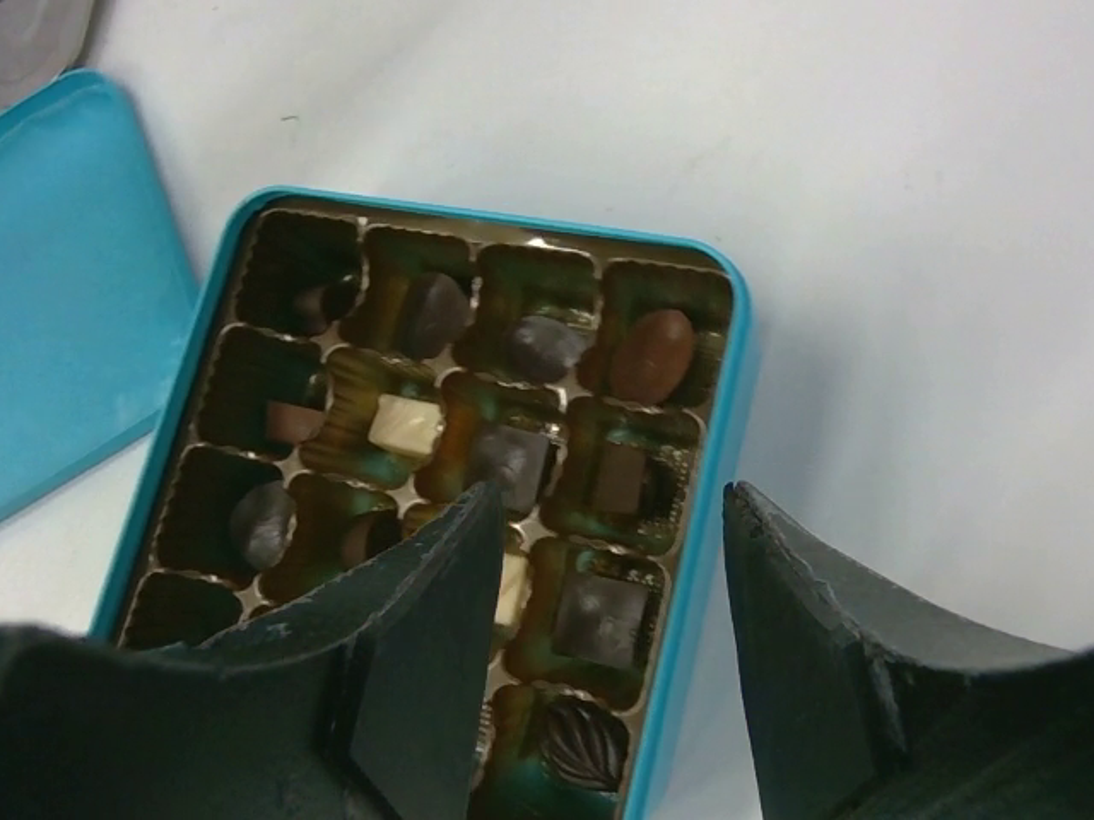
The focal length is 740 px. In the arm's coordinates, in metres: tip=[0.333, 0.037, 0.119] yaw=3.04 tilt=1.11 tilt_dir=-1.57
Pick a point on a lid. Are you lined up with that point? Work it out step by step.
Lid: at (45, 281)
Where the gripper would land if lowered straight down: (667, 524)
Error right in the picture ≈ -0.293 m
Error up in the picture ≈ 0.116 m
Picture right, in the arm's axes = (cos(yaw), sin(yaw)) = (cos(3.04), sin(3.04)) = (-0.995, 0.101)
Picture up, in the arm's axes = (-sin(yaw), cos(yaw)) = (-0.101, -0.995)
Move = error right × picture right + error up × picture up = -0.293 × (-0.995, 0.101) + 0.116 × (-0.101, -0.995) = (0.280, -0.145) m
Target = tip + move = (0.333, 0.037) + (0.280, -0.145) = (0.613, -0.108) m
Length of the move = √(0.280² + (-0.145)²) = 0.315 m
Lined up (within 0.02 m)? 0.315 ≥ 0.02, so no
